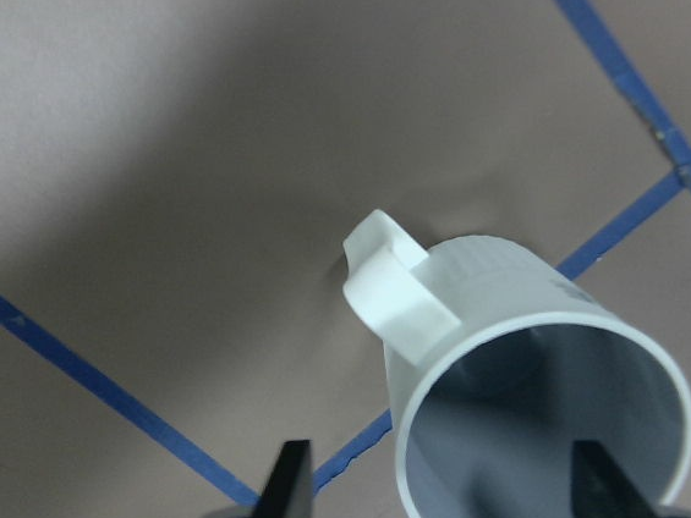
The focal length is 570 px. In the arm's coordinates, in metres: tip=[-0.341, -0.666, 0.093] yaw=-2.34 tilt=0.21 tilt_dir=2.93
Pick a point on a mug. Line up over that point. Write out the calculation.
Mug: pixel (509, 365)
Where the gripper would land: (397, 330)
Gap right in the picture ~ 0.048 m
Gap up in the picture ~ -0.014 m
Picture right, in the arm's axes = (cos(yaw), sin(yaw)) = (cos(-2.34), sin(-2.34)) = (-0.696, -0.718)
Picture up, in the arm's axes = (-sin(yaw), cos(yaw)) = (0.718, -0.696)
Move = gap right * picture right + gap up * picture up = 0.048 * (-0.696, -0.718) + (-0.014) * (0.718, -0.696) = (-0.043, -0.025) m
Goal = tip + move = (-0.341, -0.666) + (-0.043, -0.025) = (-0.384, -0.691) m
Length of the move = sqrt((-0.043)**2 + (-0.025)**2) = 0.050 m
Lined up to begin with (within 0.02 m)? 0.050 >= 0.02, so no
